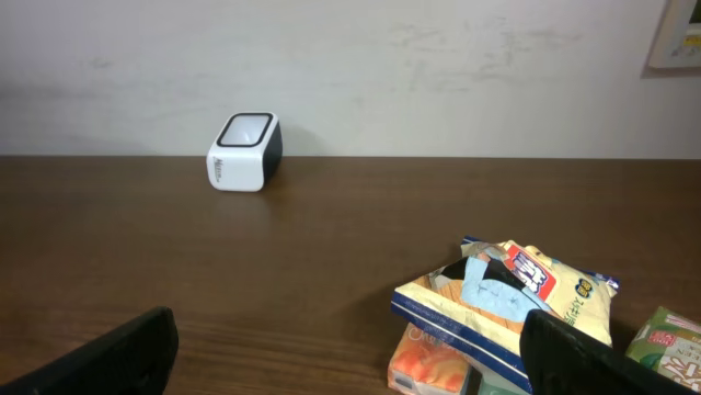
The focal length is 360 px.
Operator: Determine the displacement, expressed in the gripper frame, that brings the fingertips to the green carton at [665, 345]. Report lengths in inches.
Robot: Right 7.7 inches, then down 4.0 inches, then forward 3.5 inches
